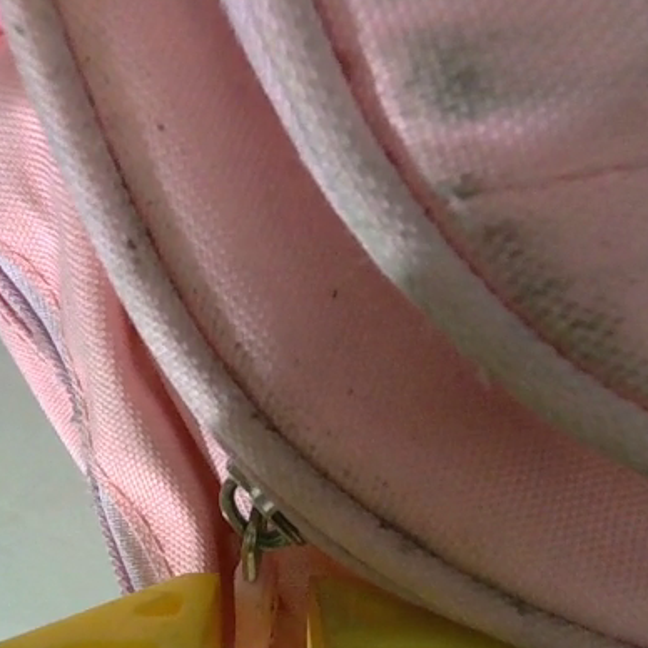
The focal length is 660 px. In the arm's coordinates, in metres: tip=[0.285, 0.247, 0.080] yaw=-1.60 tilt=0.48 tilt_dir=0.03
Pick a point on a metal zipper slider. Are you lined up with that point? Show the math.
Metal zipper slider: at (264, 531)
Spot straight below the gripper: (268, 607)
Gap right in the image ~ 0.000 m
Gap up in the image ~ 0.015 m
Image right, in the arm's axes = (cos(yaw), sin(yaw)) = (cos(-1.60), sin(-1.60)) = (-0.029, -1.000)
Image up, in the arm's axes = (-sin(yaw), cos(yaw)) = (1.000, -0.029)
Move = gap right * image right + gap up * image up = 0.000 * (-0.029, -1.000) + 0.015 * (1.000, -0.029) = (0.015, 0.000) m
Target = tip + move = (0.285, 0.247) + (0.015, 0.000) = (0.300, 0.247) m
Distance to move = sqrt(0.015**2 + 0.000**2) = 0.015 m
Lined up (within 0.02 m)? 0.015 < 0.02, so yes
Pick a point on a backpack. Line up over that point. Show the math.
Backpack: at (383, 279)
Spot straight below the gripper: (268, 607)
Gap right in the image ~ 0.013 m
Gap up in the image ~ 0.043 m
Image right, in the arm's axes = (cos(yaw), sin(yaw)) = (cos(-1.60), sin(-1.60)) = (-0.029, -1.000)
Image up, in the arm's axes = (-sin(yaw), cos(yaw)) = (1.000, -0.029)
Move = gap right * image right + gap up * image up = 0.013 * (-0.029, -1.000) + 0.043 * (1.000, -0.029) = (0.043, -0.014) m
Target = tip + move = (0.285, 0.247) + (0.043, -0.014) = (0.328, 0.233) m
Distance to move = sqrt(0.043**2 + (-0.014)**2) = 0.045 m
Lined up to begin with (within 0.02 m)? 0.045 >= 0.02, so no
